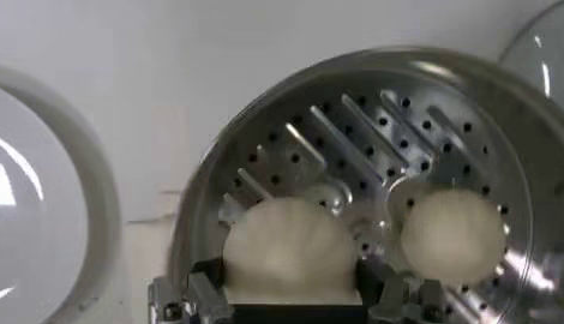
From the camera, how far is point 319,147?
0.313 metres

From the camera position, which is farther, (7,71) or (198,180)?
(7,71)

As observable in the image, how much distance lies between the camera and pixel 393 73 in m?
0.299

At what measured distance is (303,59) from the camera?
44.5cm

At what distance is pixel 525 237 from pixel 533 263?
0.071ft

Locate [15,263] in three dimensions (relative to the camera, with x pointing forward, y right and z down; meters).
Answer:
(0.451, -0.317, 0.120)

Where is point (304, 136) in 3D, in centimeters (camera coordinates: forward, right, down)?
(31.1, 1.7, -2.0)

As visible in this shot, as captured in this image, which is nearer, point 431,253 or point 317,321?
point 317,321

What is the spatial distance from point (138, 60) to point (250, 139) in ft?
0.678

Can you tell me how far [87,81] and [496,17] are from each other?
465 millimetres

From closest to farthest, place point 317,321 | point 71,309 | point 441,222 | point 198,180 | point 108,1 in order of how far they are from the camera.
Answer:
point 317,321, point 198,180, point 441,222, point 108,1, point 71,309

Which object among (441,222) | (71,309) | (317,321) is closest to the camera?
(317,321)

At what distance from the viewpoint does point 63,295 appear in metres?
0.441

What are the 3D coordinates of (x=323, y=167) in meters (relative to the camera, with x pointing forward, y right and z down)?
(0.315, 0.033, 0.005)

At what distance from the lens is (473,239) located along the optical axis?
286 millimetres

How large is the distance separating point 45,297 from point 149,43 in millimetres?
318

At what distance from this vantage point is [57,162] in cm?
42.5

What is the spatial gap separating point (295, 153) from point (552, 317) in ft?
0.746

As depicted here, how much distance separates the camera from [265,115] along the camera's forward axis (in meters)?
0.306

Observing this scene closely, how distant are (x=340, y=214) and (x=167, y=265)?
0.470 ft

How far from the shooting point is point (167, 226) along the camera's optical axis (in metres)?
0.260

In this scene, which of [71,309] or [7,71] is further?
[71,309]

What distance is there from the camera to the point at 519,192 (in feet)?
1.052
